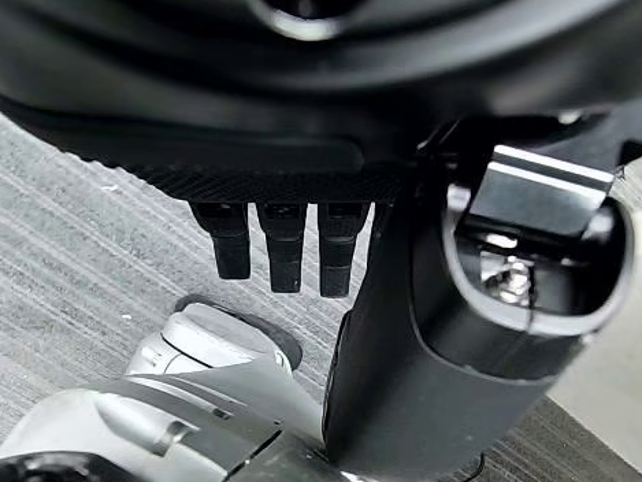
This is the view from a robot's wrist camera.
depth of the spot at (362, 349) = 9 centimetres
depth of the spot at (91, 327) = 54 centimetres
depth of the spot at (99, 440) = 11 centimetres
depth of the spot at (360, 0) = 5 centimetres
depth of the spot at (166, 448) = 11 centimetres
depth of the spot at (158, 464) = 11 centimetres
